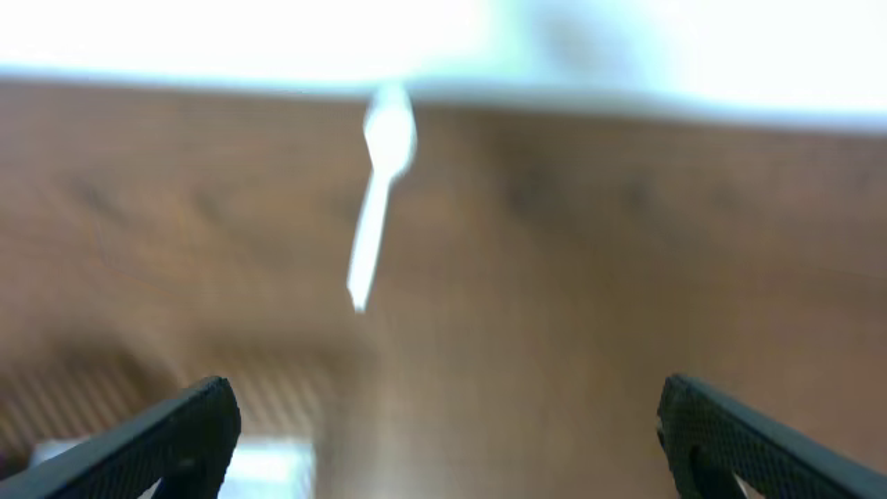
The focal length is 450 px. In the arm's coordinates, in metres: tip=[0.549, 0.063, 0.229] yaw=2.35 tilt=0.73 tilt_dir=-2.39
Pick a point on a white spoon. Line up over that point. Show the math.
White spoon: pixel (390, 126)
Going straight down, the gripper lands at: (432, 393)
Error right in the picture ≈ -0.037 m
Error up in the picture ≈ 0.213 m
Picture right, in the arm's axes = (cos(yaw), sin(yaw)) = (cos(2.35), sin(2.35)) = (-0.703, 0.711)
Picture up, in the arm's axes = (-sin(yaw), cos(yaw)) = (-0.711, -0.703)
Move = error right × picture right + error up × picture up = -0.037 × (-0.703, 0.711) + 0.213 × (-0.711, -0.703) = (-0.125, -0.176) m
New position = tip + move = (0.549, 0.063) + (-0.125, -0.176) = (0.424, -0.113) m
Length of the move = √((-0.125)² + (-0.176)²) = 0.216 m
Lined up to begin with (within 0.02 m)? 0.216 ≥ 0.02, so no
